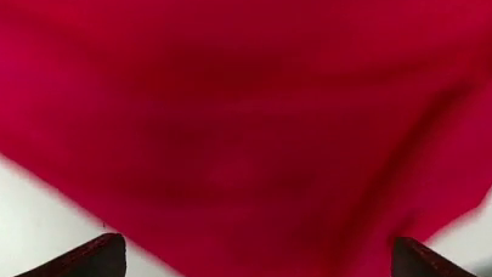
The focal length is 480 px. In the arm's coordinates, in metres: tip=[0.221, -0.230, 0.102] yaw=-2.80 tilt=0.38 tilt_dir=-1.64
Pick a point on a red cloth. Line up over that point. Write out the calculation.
Red cloth: at (275, 85)
Where the gripper would land: (234, 134)
Offset right in the image ≈ 0.020 m
Offset up in the image ≈ 0.023 m
Image right, in the arm's axes = (cos(yaw), sin(yaw)) = (cos(-2.80), sin(-2.80)) = (-0.942, -0.335)
Image up, in the arm's axes = (-sin(yaw), cos(yaw)) = (0.335, -0.942)
Move = offset right · image right + offset up · image up = 0.020 · (-0.942, -0.335) + 0.023 · (0.335, -0.942) = (-0.011, -0.028) m
New position = tip + move = (0.221, -0.230) + (-0.011, -0.028) = (0.210, -0.258) m
Distance to move = √((-0.011)² + (-0.028)²) = 0.030 m
Lined up already (within 0.02 m)? 0.030 ≥ 0.02, so no
